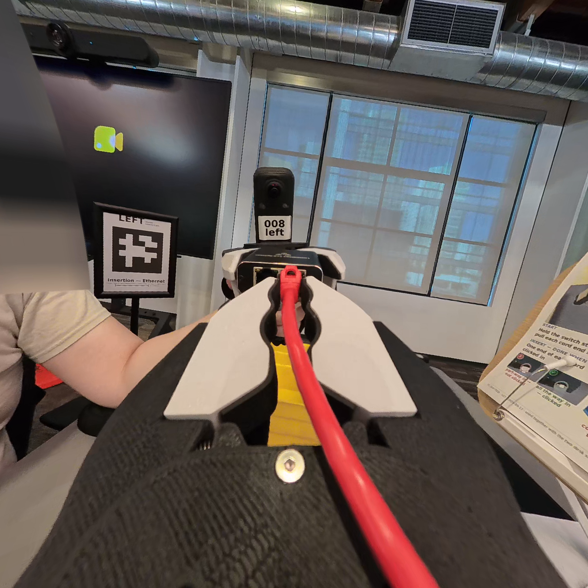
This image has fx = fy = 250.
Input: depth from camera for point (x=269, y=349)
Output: That's 0.083 m.
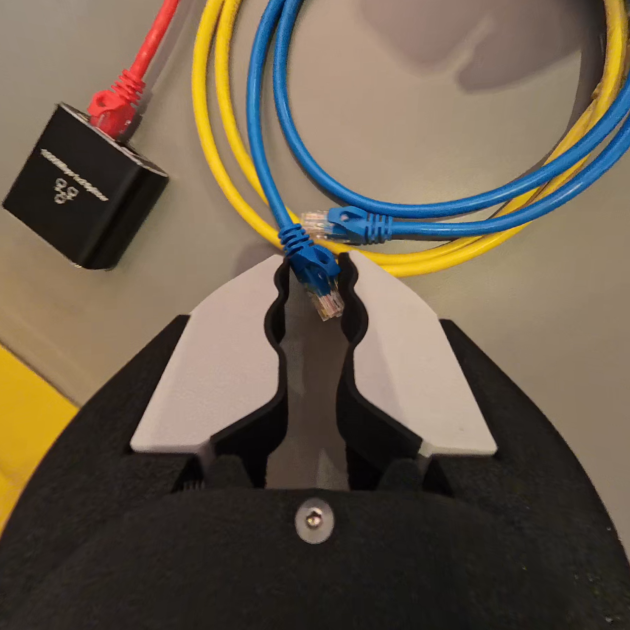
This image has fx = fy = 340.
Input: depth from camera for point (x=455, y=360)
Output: That's 0.083 m.
